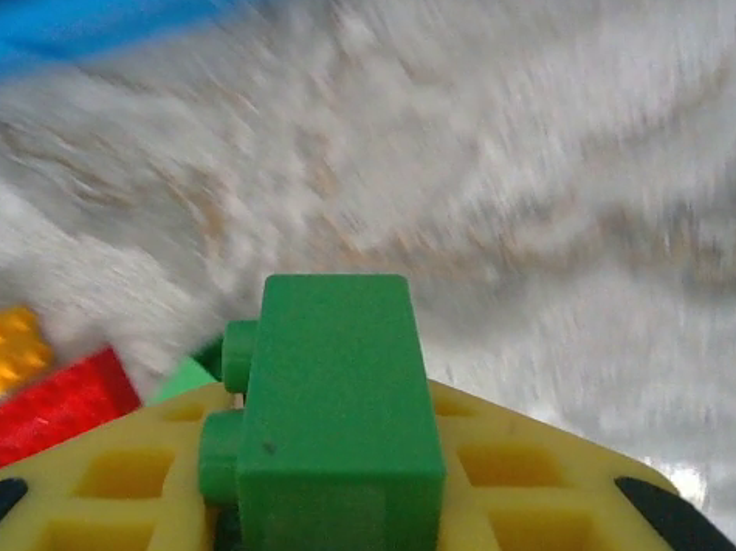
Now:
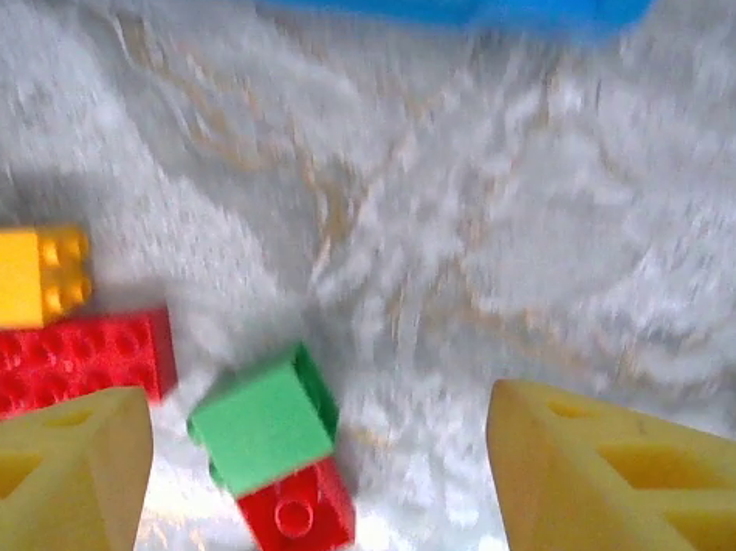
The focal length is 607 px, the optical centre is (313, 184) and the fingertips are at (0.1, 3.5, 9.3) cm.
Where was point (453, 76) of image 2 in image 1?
[252, 56]
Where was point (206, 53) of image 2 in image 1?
[63, 125]
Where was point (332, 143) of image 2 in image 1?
[182, 156]
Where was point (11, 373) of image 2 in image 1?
[3, 442]
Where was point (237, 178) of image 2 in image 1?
[124, 217]
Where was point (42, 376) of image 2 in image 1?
[26, 436]
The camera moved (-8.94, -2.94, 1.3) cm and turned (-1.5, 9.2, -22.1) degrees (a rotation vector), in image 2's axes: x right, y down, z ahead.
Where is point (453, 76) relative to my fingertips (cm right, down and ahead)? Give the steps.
Match in image 1: (252, 56)
Lens distortion: small
With the camera's turn undone = (252, 56) rotated by (1.5, -9.2, 22.1) degrees = (211, 4)
Shift in x = 211 − 453 = -242 px
Pixels from centre = 211 − 313 = -102 px
Depth = (focal length × move right − pixels from centre × move ahead) / shift = (607 × (-8.94) − (-102) × 1.3) / (-242) = (-5426.58 − (-132.6)) / (-242) = -5293.98 / (-242) = 21.9 cm
Right of the camera = (x − centre x) × depth / focal length = (453 − 313) × 21.9 / 607 = 5.1 cm
Down from the camera = (y − centre y) × depth / focal length = (76 − 184) × 21.9 / 607 = -3.9 cm
From the fingertips = (right, down, depth) − fingertips = (5.1, -3.9, 21.9) − (0.1, 3.5, 9.3) = (5.0, -7.4, 12.6) cm
Between the fingers? no
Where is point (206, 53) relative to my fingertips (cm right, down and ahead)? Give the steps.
Match in image 1: (63, 125)
Lens distortion: small
With the camera's turn undone = (63, 125) rotated by (1.5, -9.2, 22.1) degrees = (-10, -13)
Shift in x = -10 − 206 = -216 px
Pixels from centre = -10 − 313 = -323 px
Depth = (focal length × move right − pixels from centre × move ahead) / shift = (607 × (-8.94) − (-323) × 1.3) / (-216) = (-5426.58 − (-419.9)) / (-216) = -5006.68 / (-216) = 23.2 cm
Right of the camera = (x − centre x) × depth / focal length = (206 − 313) × 23.2 / 607 = -4.1 cm
Down from the camera = (y − centre y) × depth / focal length = (53 − 184) × 23.2 / 607 = -5.0 cm
From the fingertips = (right, down, depth) − fingertips = (-4.1, -5.0, 23.2) − (0.1, 3.5, 9.3) = (-4.2, -8.5, 13.9) cm
Between the fingers? no
